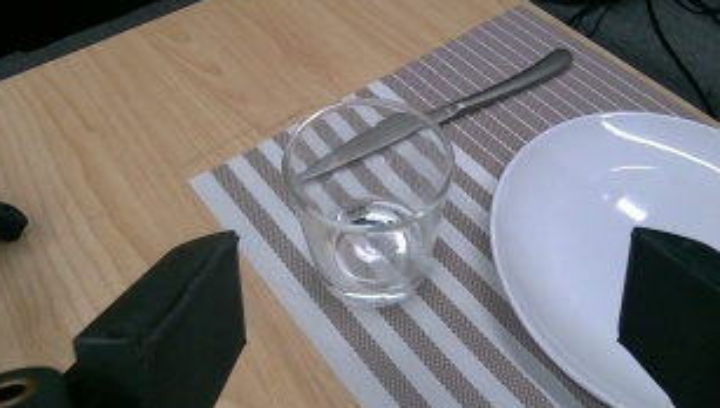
Q1. How far would I have to move to get from the mat at <481, 399> to pixel <711, 130> in a straight line (meters)? Don't guess: give absent if it isn't shown.
A1. About 0.228 m

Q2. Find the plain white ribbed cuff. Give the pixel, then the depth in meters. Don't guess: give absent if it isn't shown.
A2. absent

Q3. From the camera, how far is pixel <261, 19> (meters)?
A3. About 0.416 m

Q4. Looking at this photo, what's the depth of pixel <603, 376> (meters)?
A4. About 0.230 m

